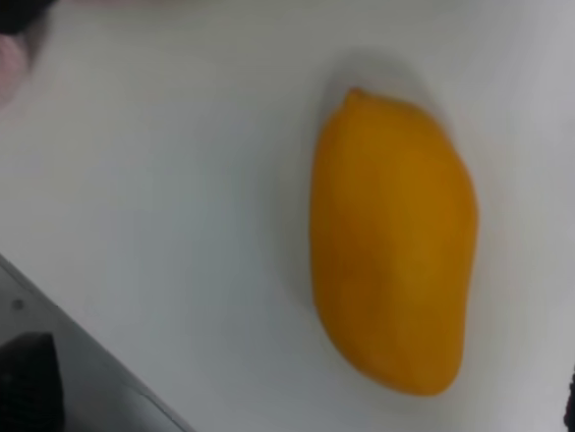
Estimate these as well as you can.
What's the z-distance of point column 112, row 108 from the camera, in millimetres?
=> 292 mm
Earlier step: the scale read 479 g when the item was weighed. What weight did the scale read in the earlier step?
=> The scale read 479 g.
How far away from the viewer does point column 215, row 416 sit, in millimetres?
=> 302 mm
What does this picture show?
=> It shows a yellow-orange mango lying on a plain white surface, with dark shapes at the edges of the view.
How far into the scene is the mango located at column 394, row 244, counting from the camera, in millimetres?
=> 230 mm
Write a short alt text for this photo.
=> A single yellow-orange mango on a white surface.
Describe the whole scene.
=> A smooth yellow-orange mango rests on a white surface, right of the middle of the view. A grey area is visible past the edge of the white surface at the lower left, and blurry pink shapes appear near the top left. Dark parts, probably of the gripper, show at the sides of the picture.
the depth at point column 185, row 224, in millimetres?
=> 293 mm
